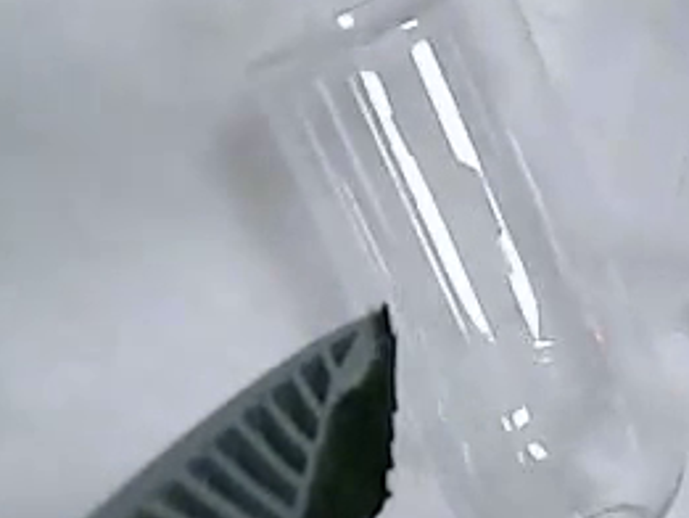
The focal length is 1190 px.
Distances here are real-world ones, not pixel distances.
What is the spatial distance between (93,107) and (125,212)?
0.019 m

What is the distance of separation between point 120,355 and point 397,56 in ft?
0.248

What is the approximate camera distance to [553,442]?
218 millimetres

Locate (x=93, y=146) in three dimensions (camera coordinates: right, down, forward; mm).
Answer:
(-43, -20, 213)

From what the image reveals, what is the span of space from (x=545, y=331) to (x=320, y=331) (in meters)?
0.040

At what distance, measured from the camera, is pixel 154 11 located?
7.99 inches

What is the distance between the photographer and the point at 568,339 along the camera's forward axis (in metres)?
0.211

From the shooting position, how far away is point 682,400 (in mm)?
212

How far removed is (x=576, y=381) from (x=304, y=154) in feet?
0.208

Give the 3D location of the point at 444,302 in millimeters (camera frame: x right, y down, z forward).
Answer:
(18, 8, 212)

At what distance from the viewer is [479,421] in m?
0.219

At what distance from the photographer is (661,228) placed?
7.94 inches

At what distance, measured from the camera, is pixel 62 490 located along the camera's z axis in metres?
0.236

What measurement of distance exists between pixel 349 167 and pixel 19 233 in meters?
0.060

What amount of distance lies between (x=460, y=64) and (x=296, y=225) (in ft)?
0.135

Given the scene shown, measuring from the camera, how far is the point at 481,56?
0.197 meters

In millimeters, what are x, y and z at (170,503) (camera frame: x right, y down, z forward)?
(-14, 20, 102)

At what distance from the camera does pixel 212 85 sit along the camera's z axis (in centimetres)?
20.6
